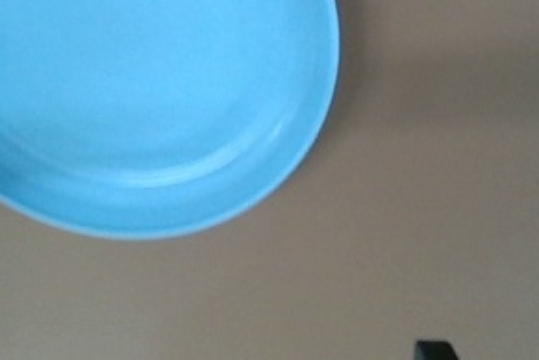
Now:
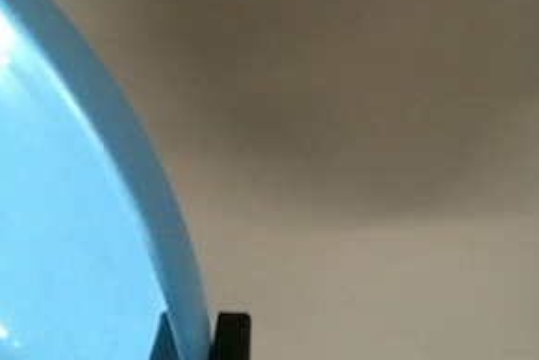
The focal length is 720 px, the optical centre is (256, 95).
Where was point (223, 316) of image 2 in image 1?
on the gripper
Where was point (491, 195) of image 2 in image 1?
out of view
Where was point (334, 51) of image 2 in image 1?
out of view
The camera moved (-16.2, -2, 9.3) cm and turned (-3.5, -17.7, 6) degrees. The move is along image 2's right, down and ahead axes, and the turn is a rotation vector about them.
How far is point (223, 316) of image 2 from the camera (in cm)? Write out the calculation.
Match in image 1: it moves with the camera, so can't triangulate
Depth ≈ 15.3 cm
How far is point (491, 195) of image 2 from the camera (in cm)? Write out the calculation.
Match in image 1: out of view, so can't triangulate
Depth ≈ 31.4 cm
